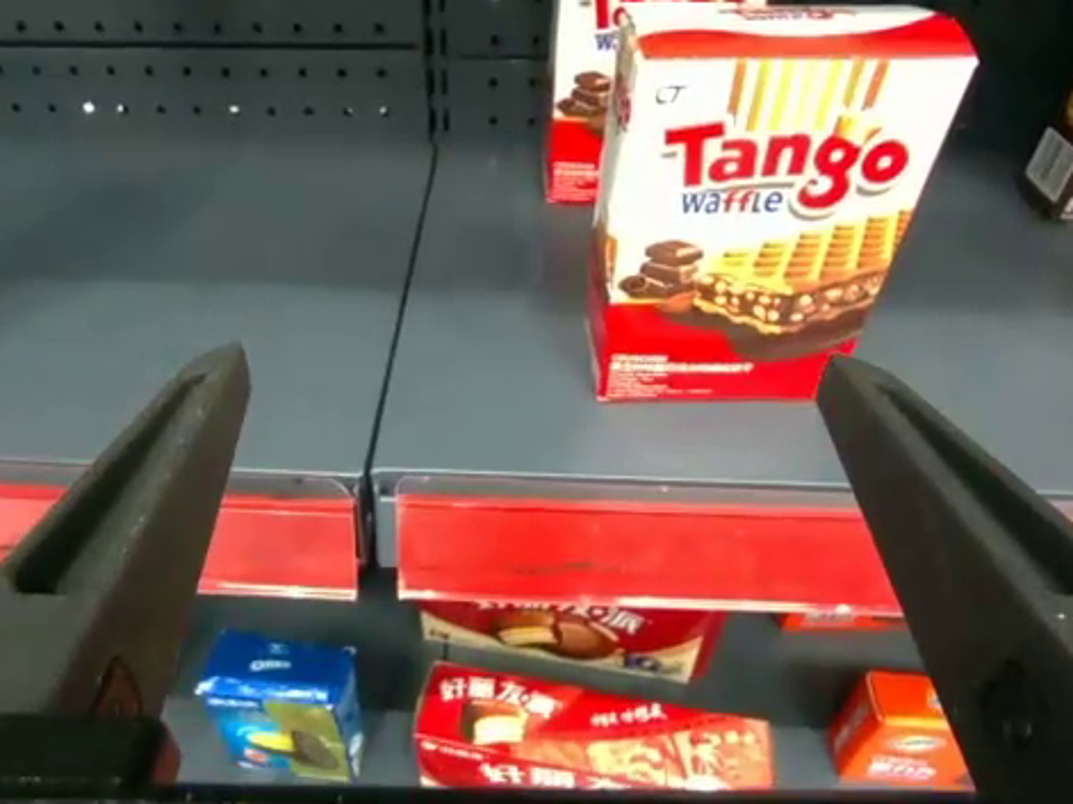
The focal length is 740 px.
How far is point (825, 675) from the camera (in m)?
0.608
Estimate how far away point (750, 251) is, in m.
0.251
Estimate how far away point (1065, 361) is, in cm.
30.8
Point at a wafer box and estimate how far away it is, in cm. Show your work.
Position in the image: (777, 201)
Opposite edges: (598, 202), (917, 205)
Size in pixels = √((917 − 598)² + (205 − 202)²) = 319 px
True size ≈ 10.3 cm
Depth = focal length × true size / size in pixels = 740 × 10.3 / 319 = 23.9 cm
